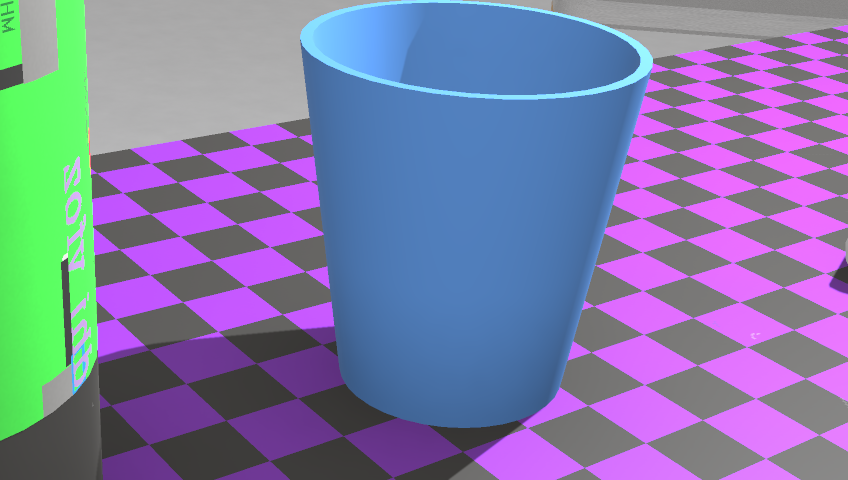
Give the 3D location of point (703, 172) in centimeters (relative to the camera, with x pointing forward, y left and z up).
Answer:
(52.1, -10.9, 2.6)

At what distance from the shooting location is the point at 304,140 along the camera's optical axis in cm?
52.6

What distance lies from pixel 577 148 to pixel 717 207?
0.20 metres

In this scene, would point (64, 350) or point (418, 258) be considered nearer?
point (64, 350)

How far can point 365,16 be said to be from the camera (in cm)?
35.6

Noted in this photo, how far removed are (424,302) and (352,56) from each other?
7.4cm

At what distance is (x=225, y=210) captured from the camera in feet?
1.50

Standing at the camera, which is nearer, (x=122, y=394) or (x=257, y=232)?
(x=122, y=394)

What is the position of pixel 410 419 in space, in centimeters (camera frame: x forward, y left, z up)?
(34.1, 0.3, -4.6)

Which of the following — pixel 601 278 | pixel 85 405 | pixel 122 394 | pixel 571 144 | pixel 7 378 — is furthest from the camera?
pixel 601 278

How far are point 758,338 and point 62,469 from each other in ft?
0.70

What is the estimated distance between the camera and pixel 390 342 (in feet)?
1.09

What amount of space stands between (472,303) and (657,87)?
1.076 feet

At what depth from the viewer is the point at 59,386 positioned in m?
0.26

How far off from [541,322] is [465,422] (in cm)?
3.3

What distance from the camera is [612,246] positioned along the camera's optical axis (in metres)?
0.45

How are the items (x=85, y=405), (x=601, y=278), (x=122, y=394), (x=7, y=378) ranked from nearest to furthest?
(x=7, y=378) < (x=85, y=405) < (x=122, y=394) < (x=601, y=278)

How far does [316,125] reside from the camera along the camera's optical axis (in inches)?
12.72

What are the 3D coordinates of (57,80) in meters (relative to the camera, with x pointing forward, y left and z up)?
(0.240, 0.066, 0.029)

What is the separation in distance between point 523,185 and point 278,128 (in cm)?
24.9

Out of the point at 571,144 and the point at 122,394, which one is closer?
the point at 571,144

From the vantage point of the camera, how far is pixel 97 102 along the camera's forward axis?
246.3cm

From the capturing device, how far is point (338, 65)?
30.6cm
